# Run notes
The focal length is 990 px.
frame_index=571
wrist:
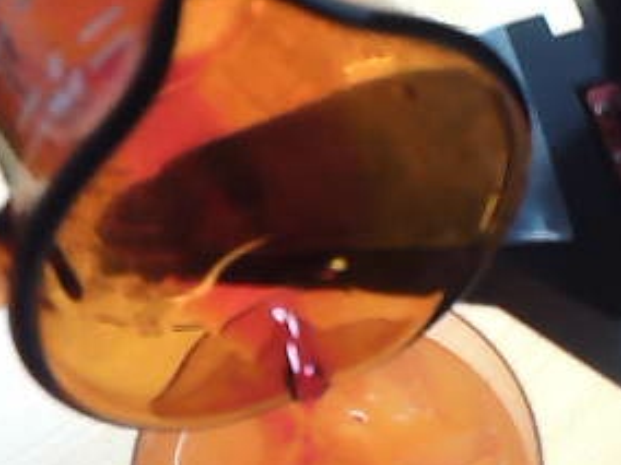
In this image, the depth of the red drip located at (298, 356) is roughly 12.7 cm.
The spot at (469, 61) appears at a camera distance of 10.3 cm.
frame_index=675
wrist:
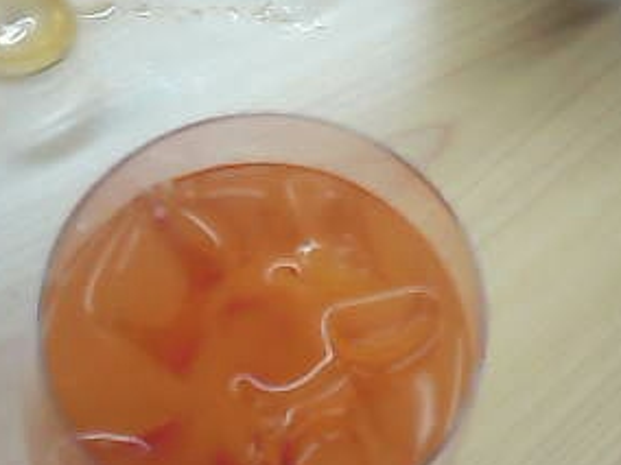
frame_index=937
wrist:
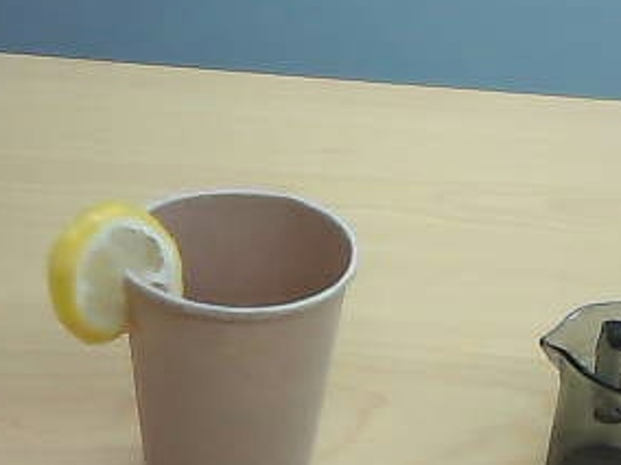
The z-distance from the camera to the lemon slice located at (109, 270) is 29.1 cm.
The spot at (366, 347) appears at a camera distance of 42.9 cm.
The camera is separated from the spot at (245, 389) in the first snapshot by 12.6 cm.
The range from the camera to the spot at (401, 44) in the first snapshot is 9.9 cm.
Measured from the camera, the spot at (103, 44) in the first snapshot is 9.6 cm away.
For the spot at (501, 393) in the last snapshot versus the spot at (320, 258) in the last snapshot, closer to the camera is the spot at (320, 258) in the last snapshot.
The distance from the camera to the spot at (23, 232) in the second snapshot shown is 36.0 cm.
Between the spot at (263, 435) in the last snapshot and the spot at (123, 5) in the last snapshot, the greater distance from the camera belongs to the spot at (123, 5) in the last snapshot.
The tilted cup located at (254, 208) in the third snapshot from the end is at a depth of 11.1 cm.
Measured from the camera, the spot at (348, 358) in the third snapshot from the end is 13.0 cm away.
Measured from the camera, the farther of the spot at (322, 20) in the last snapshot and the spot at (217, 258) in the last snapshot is the spot at (322, 20) in the last snapshot.
